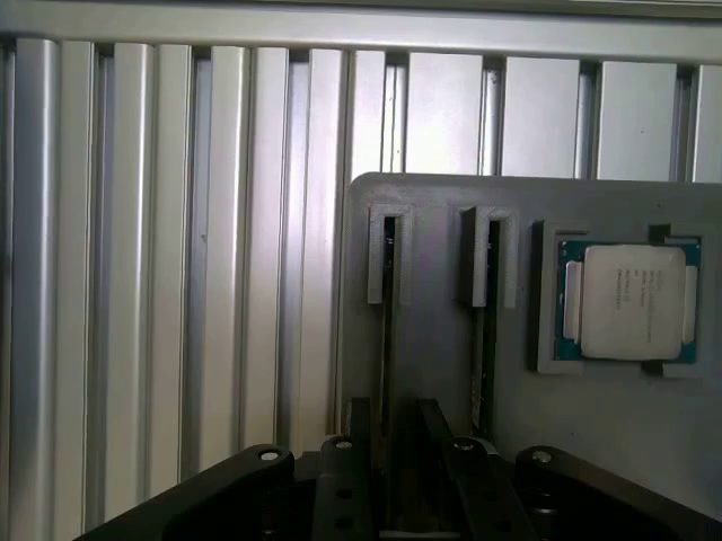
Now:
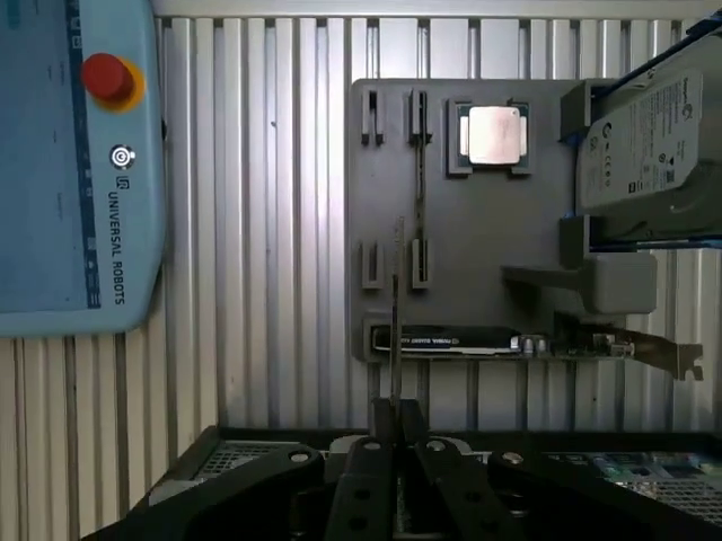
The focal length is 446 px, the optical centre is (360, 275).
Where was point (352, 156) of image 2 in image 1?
[346, 319]
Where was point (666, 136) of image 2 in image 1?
out of view
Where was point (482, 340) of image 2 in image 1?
out of view
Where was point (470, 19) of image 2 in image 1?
[583, 61]
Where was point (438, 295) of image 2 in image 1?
out of view
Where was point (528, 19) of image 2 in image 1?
[694, 65]
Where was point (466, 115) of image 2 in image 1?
[577, 259]
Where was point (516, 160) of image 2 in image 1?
[673, 354]
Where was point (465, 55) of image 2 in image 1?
[571, 126]
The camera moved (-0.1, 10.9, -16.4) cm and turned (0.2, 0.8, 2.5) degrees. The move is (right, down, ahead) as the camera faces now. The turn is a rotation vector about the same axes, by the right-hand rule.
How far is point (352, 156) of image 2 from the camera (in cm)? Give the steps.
Match in image 1: (346, 319)
Lens distortion: small
Corrected for the turn = (346, 319) rotated by (-0.2, -0.8, -2.5) degrees = (342, 321)
Disparity in y = 321 - 156 = 165 px
Pixels from centre = 321 - 275 = 46 px
Depth = (focal length * move down - pixels from centre * move ahead) / disparity = (446 * 10.9 - 46 * (-16.4)) / 165 = (4861.4 - (-754.4)) / 165 = 5615.8 / 165 = 34.0 cm
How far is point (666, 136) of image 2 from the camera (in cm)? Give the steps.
Match in image 1: out of view, so can't triangulate
Depth ≈ 24.1 cm
